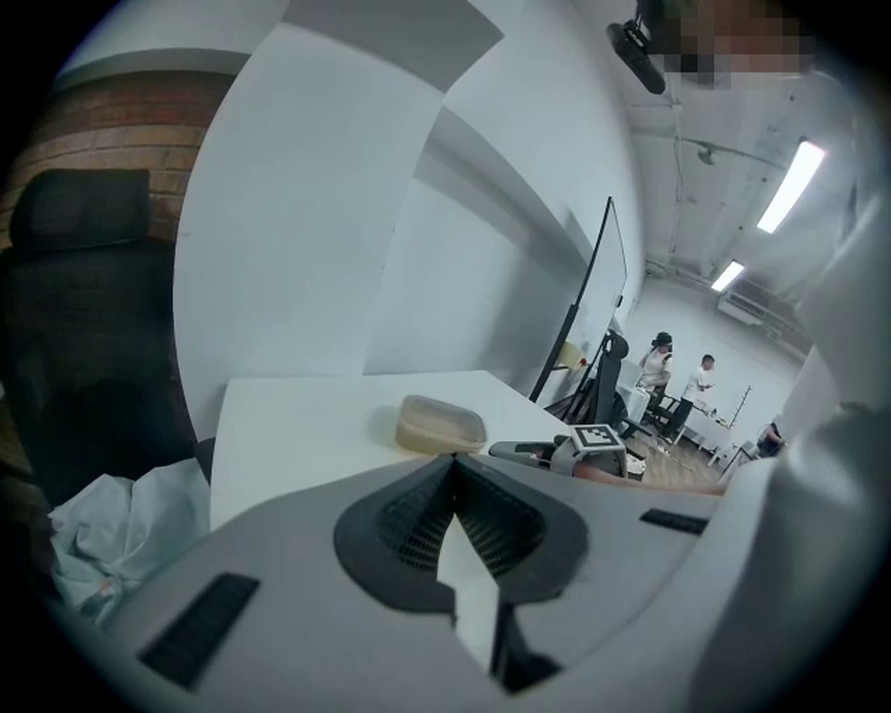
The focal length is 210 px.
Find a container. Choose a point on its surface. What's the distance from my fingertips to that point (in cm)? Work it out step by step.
Where the fingertips would meet: pixel (461, 450), depth ≈ 11.0 cm
Container: pixel (432, 426), depth ≈ 33.4 cm
Forward = object depth − fingertip depth = 33.4 − 11.0 = 22.4 cm
Right of the fingertips ≈ -3.3 cm
Down from the fingertips ≈ 6.7 cm
Straight-line distance = √(forward² + right² + down²) = √(22.4² + (-3.3)² + 6.7²) = 23.6 cm
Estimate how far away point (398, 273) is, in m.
0.635
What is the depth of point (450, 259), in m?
0.730
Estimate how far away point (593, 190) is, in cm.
87.3
